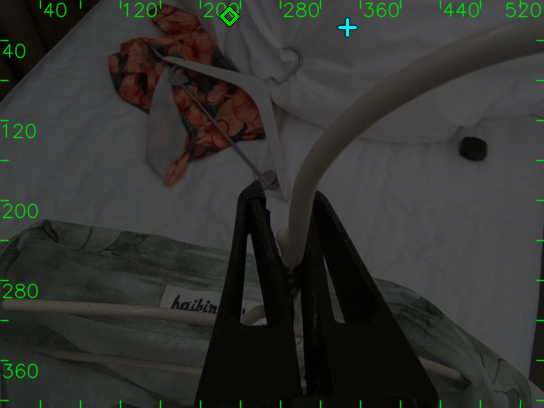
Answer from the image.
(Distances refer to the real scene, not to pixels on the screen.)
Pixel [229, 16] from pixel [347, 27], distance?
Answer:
About 28.7 cm.
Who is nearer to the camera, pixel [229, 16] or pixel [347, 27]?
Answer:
Pixel [347, 27].
